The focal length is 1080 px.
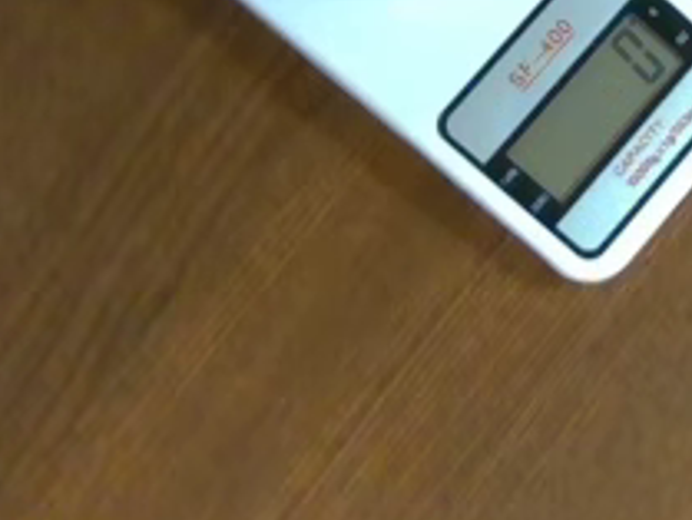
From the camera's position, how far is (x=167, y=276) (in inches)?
12.47

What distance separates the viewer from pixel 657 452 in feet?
0.933

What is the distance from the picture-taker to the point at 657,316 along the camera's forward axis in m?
0.288

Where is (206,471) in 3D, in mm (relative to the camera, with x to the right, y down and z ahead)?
(-36, 57, 308)

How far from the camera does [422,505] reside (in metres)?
0.295

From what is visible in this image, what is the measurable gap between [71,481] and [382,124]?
12.9 centimetres

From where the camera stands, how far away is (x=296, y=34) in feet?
0.961

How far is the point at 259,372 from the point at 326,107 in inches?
3.00

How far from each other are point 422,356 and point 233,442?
0.056 m

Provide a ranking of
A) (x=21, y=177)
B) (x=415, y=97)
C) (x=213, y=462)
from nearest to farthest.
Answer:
(x=415, y=97) → (x=213, y=462) → (x=21, y=177)

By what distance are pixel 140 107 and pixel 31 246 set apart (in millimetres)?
49

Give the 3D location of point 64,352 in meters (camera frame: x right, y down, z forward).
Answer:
(-0.074, 0.025, 0.320)

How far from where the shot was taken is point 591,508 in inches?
11.27

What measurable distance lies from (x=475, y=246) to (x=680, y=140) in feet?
0.210

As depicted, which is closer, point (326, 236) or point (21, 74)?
point (326, 236)

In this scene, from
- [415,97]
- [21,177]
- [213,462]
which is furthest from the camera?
[21,177]

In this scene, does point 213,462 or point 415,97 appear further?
point 213,462

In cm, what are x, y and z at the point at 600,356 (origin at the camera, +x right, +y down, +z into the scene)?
(7.0, 2.7, 29.0)

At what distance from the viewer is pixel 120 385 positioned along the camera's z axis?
1.035ft

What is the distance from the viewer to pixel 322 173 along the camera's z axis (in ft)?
1.023

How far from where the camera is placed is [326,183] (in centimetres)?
31.1

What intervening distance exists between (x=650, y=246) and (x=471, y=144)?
2.29 inches
